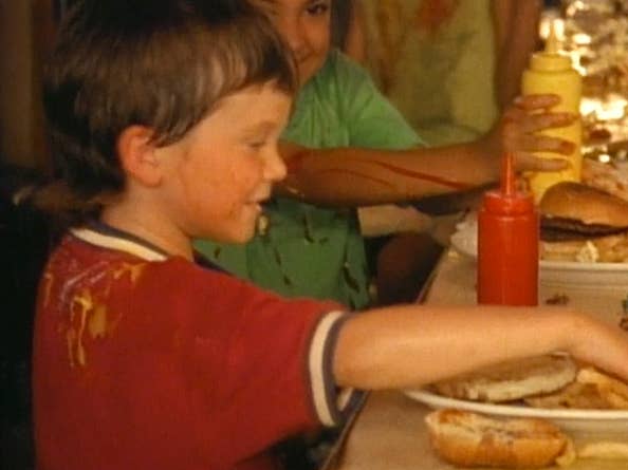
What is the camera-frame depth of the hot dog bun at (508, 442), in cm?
246.9
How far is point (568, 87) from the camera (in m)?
3.204
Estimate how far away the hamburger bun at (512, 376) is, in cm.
254.4
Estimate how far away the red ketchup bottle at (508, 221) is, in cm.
278.9
